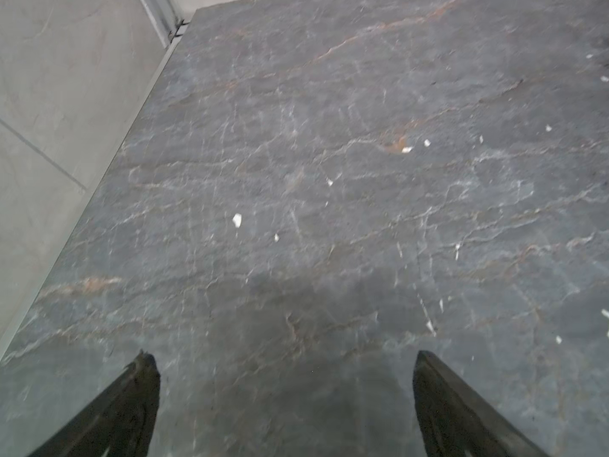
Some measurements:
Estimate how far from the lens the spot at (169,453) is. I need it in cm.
14.6 cm
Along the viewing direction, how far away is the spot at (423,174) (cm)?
19.4 cm
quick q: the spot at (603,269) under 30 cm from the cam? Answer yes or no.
yes
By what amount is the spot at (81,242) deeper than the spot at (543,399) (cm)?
9.1 cm
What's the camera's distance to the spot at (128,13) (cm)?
35.8 cm
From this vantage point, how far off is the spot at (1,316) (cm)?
24.5 cm
